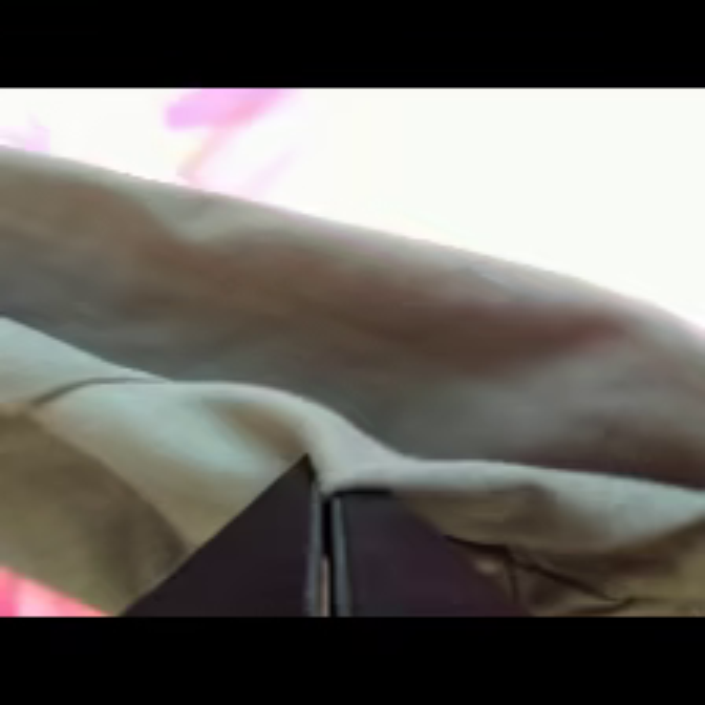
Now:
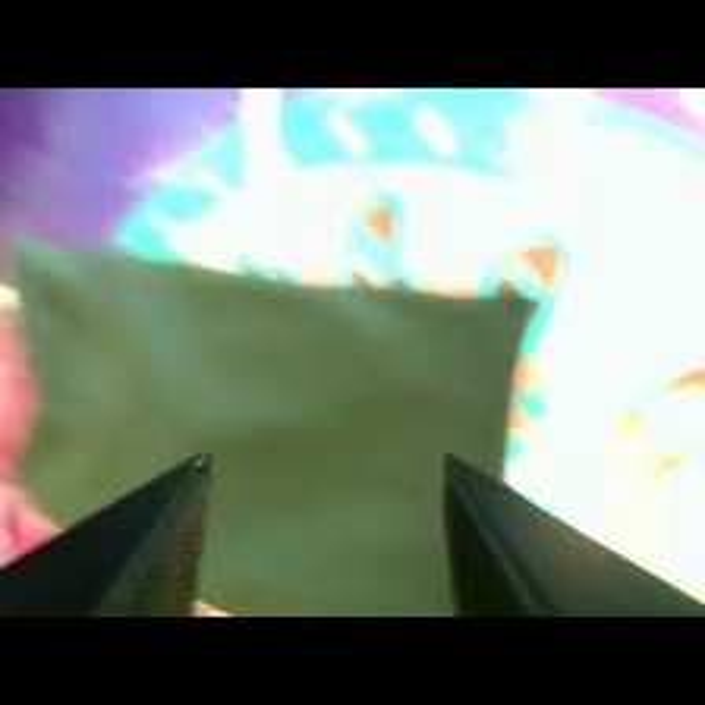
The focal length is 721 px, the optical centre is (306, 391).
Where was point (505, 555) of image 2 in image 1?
on the gripper
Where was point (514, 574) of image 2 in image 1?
on the gripper
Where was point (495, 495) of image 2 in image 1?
on the gripper
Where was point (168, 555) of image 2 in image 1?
on the gripper
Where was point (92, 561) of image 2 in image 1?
on the gripper
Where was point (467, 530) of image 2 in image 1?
on the gripper
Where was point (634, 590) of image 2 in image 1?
on the gripper
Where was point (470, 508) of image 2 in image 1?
on the gripper
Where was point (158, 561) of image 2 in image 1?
on the gripper
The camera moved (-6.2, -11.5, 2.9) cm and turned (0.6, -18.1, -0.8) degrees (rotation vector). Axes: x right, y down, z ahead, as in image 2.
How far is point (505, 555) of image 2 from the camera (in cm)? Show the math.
Same point in image 1: it moves with the camera, so can't triangulate
Depth by eye ≈ 12.6 cm
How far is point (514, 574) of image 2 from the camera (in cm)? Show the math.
Same point in image 1: it moves with the camera, so can't triangulate
Depth by eye ≈ 12.2 cm
